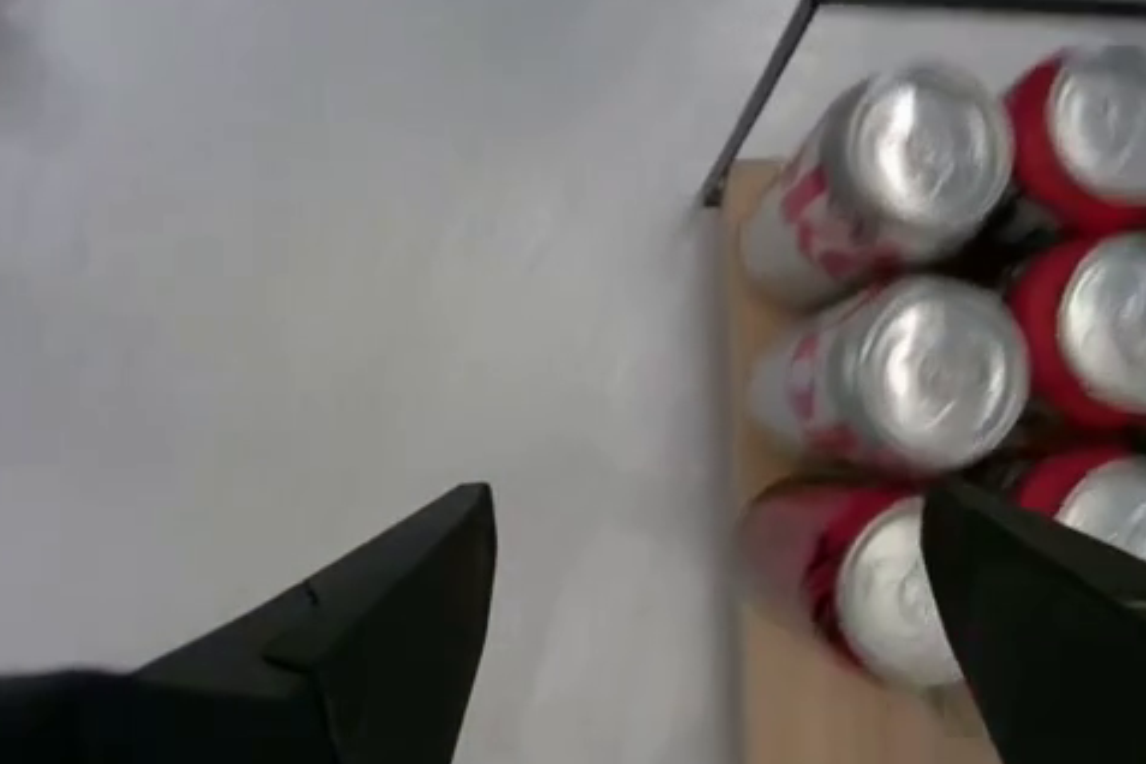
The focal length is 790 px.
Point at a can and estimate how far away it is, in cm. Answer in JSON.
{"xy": [885, 193], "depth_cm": 24.8}
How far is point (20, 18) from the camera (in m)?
0.388
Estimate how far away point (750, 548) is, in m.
0.321
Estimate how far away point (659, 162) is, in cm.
41.7
